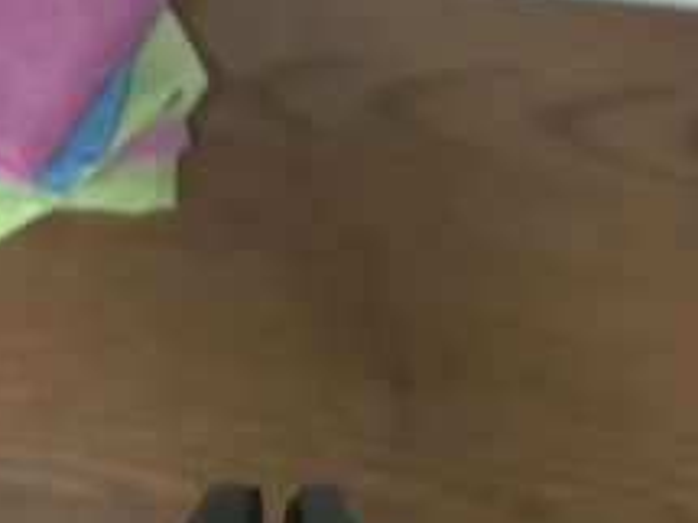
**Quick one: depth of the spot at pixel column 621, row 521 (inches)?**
The estimated depth of the spot at pixel column 621, row 521 from the camera is 23.5 in.

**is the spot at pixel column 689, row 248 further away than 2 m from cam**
No

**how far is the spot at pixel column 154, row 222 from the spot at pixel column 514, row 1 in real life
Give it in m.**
The real-world distance between the spot at pixel column 514, row 1 and the spot at pixel column 154, row 222 is approximately 0.297 m.

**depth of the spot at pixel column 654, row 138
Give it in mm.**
Measured from the camera, the spot at pixel column 654, row 138 is 700 mm away.

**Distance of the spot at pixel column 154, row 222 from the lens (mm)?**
Relative to the camera, the spot at pixel column 154, row 222 sits at a depth of 616 mm.

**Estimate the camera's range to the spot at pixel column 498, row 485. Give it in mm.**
From where the picture was taken, the spot at pixel column 498, row 485 is about 592 mm away.

